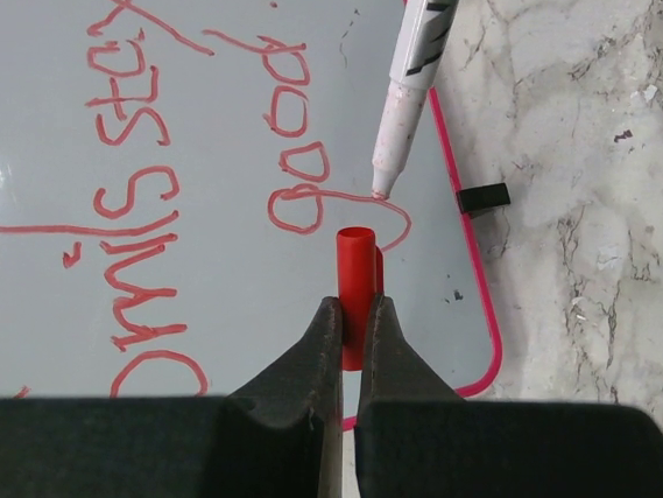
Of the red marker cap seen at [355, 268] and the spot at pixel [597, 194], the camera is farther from the spot at pixel [597, 194].
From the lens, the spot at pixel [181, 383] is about twenty-three centimetres away.
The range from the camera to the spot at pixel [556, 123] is twenty-eight centimetres.
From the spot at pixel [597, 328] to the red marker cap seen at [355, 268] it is nineteen centimetres.
